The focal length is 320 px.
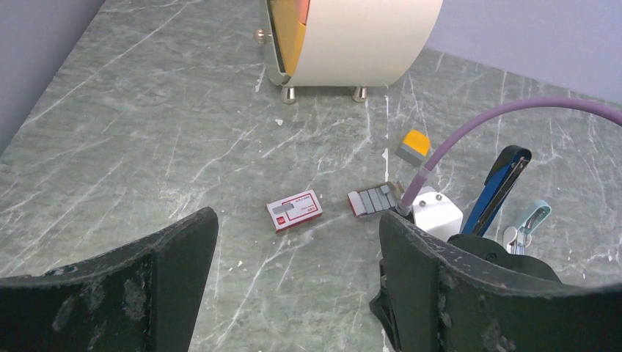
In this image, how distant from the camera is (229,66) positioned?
518mm

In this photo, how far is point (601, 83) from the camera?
0.68 m

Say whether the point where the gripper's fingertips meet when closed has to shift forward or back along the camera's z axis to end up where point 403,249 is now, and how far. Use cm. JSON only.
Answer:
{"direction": "back", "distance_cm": 3.7}

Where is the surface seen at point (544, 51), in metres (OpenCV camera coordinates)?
(0.476, -0.256, 0.634)

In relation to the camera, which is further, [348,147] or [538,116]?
[538,116]

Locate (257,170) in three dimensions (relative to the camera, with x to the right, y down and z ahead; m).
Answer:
(-0.075, -0.011, 0.451)

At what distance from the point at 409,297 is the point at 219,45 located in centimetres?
53.6

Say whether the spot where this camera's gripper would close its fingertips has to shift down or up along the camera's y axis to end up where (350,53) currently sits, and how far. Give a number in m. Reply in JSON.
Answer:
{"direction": "up", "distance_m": 0.171}

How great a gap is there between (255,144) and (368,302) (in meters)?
0.27

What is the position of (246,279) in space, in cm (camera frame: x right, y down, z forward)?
(-7.7, 12.4, 38.6)

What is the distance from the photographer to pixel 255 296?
0.38 meters

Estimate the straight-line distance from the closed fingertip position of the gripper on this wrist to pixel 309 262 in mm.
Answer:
278

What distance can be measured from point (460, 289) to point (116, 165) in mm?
445

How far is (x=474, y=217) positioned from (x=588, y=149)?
0.40 m

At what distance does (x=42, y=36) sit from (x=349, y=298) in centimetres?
55.1

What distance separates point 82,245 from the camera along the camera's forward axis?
36.2 cm

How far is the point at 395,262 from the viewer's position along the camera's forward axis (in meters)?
0.12

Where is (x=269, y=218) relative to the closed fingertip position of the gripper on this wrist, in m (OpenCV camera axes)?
(-0.048, 0.037, 0.275)

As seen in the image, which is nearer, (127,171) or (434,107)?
(127,171)

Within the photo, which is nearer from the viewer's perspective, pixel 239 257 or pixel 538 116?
pixel 239 257

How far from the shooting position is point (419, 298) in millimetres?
96

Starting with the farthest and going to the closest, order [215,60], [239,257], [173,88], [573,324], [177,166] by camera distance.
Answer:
[215,60] > [173,88] > [177,166] > [239,257] > [573,324]

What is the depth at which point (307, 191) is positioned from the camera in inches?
17.18

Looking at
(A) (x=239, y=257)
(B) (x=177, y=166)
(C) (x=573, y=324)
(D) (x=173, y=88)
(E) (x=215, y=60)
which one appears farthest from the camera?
(E) (x=215, y=60)

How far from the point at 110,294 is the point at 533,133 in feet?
2.42

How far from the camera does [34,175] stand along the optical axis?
1.254 feet

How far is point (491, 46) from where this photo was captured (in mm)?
639
